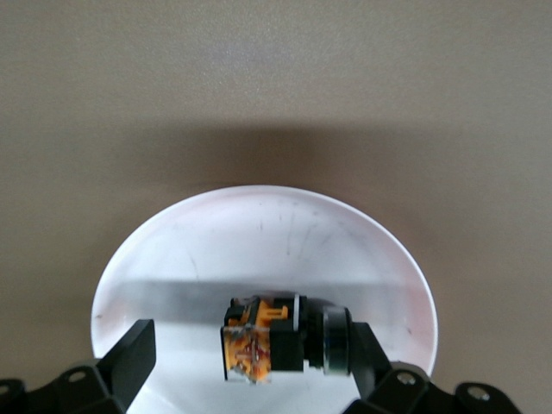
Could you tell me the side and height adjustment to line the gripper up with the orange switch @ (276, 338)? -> 1.0 cm to the right / 0.3 cm down.
